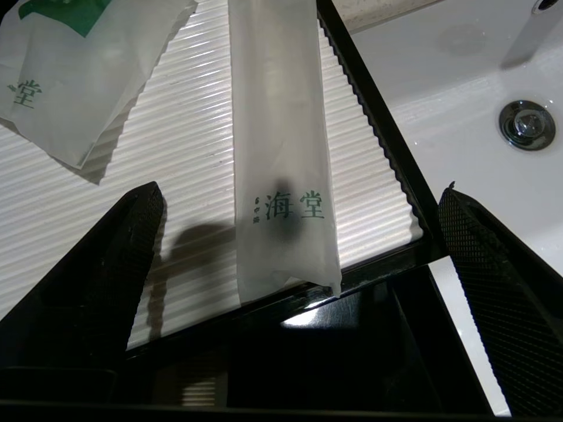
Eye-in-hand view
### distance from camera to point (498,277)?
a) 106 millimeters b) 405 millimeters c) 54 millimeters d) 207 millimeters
a

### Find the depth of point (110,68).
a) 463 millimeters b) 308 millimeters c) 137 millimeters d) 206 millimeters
c

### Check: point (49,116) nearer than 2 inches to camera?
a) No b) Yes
a

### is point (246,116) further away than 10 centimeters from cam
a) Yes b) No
a

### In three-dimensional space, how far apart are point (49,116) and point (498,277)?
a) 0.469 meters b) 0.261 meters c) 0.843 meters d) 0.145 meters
d

